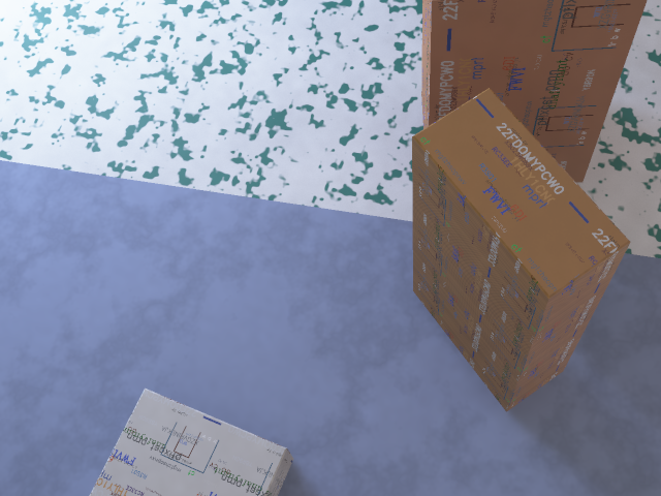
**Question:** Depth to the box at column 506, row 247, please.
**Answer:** About 0.348m

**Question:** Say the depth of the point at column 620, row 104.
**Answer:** About 0.570m

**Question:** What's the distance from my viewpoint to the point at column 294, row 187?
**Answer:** About 0.566m

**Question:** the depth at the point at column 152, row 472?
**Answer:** About 0.473m

